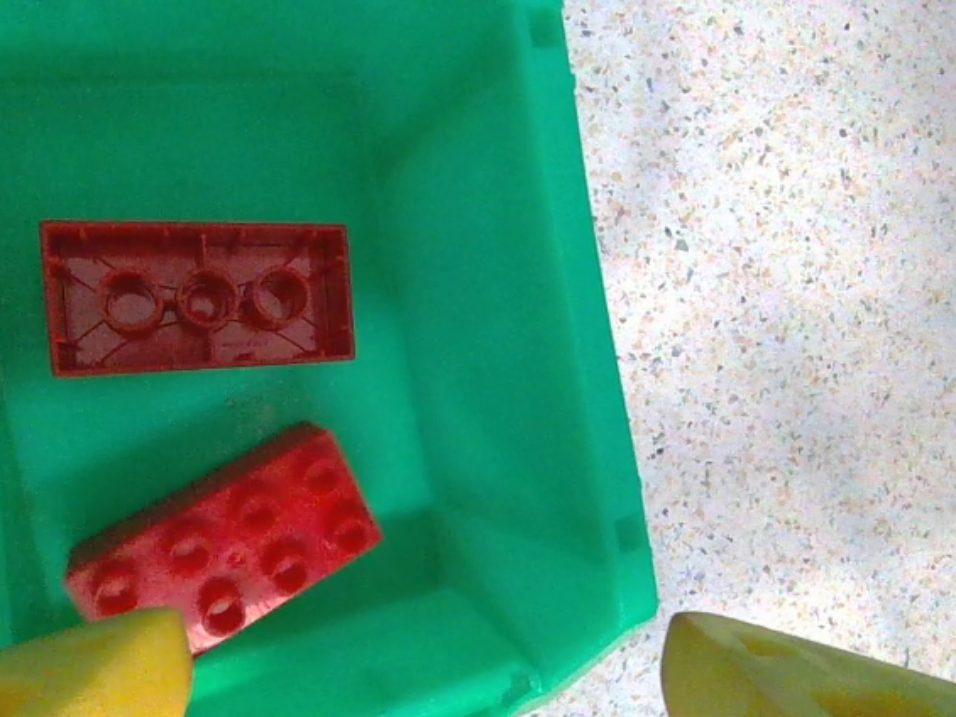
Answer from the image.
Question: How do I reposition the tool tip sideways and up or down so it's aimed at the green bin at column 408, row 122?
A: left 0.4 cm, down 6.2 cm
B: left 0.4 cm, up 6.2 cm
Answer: B

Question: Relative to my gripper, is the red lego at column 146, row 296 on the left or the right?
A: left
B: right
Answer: A

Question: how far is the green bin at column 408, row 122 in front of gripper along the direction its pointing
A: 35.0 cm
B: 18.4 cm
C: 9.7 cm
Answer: C

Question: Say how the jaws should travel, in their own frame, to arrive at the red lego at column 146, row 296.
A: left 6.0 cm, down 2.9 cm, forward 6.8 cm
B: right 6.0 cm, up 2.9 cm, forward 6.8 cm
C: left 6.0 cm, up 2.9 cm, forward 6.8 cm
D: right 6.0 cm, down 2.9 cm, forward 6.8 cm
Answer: C

